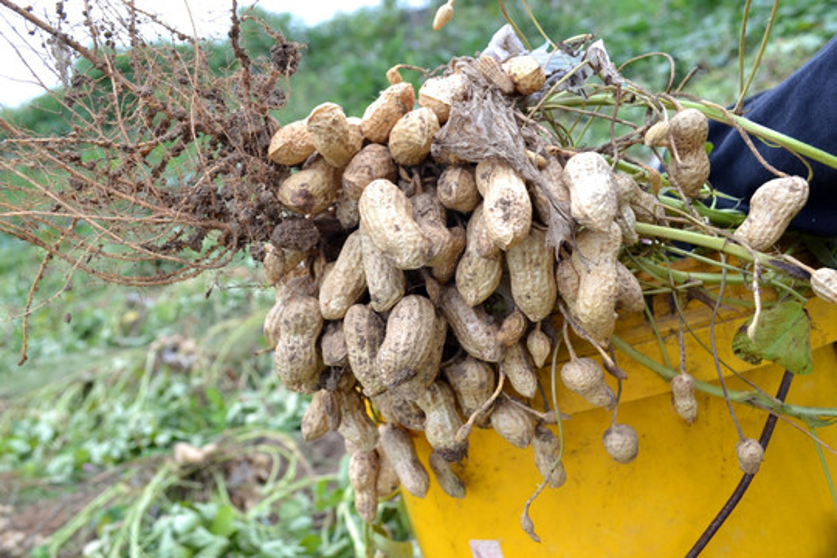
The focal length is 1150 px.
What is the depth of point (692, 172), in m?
0.433
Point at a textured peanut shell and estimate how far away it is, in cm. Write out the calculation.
Position in the image: (478, 265)
Edges: (476, 304), (478, 206)
Size in pixels = √((478 - 476)² + (304 - 206)²) = 98 px
Physical size ≈ 3.5 cm
Distance = focal length · physical size / size in pixels = 1150 · 3.5 / 98 = 41.1 cm
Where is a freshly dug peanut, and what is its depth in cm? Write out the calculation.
Position in the image: (597, 281)
Edges: (597, 231), (597, 341)
Size in pixels = 341 - 231 = 110 px
Physical size ≈ 3.9 cm
Distance = focal length · physical size / size in pixels = 1150 · 3.9 / 110 = 40.8 cm
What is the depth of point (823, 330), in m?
0.462
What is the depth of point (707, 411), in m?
0.459
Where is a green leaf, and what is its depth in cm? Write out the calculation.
Position in the image: (778, 338)
Edges: (733, 343), (806, 335)
Size in pixels = √((806 - 733)² + (343 - 335)²) = 73 px
Physical size ≈ 2.7 cm
Distance = focal length · physical size / size in pixels = 1150 · 2.7 / 73 = 42.5 cm
